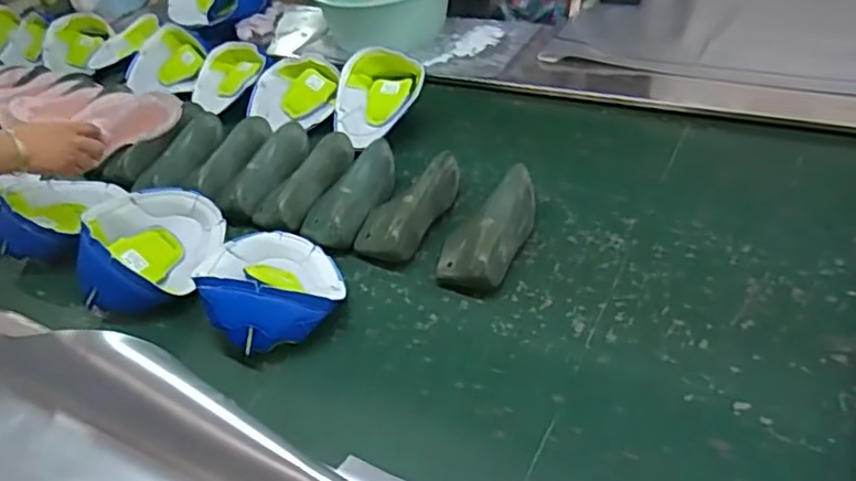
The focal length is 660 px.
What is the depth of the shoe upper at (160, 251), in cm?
92.3
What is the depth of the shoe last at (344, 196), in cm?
98.7
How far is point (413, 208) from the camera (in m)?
0.910
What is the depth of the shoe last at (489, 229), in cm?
88.2
